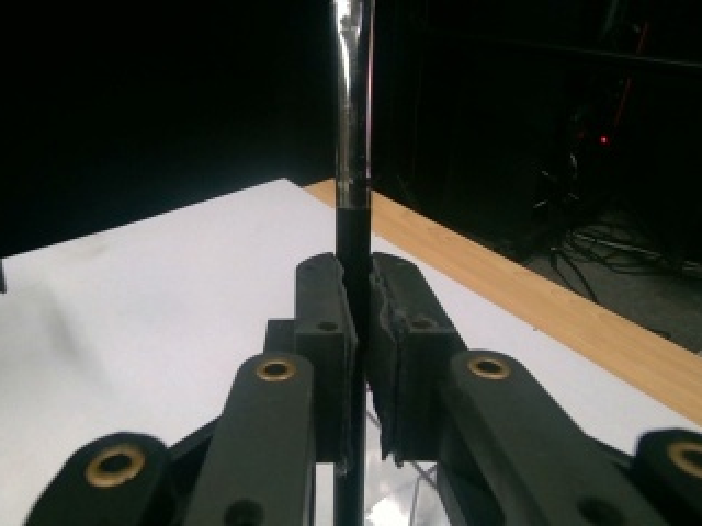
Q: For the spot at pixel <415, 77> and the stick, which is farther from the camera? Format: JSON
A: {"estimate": "spot at pixel <415, 77>"}
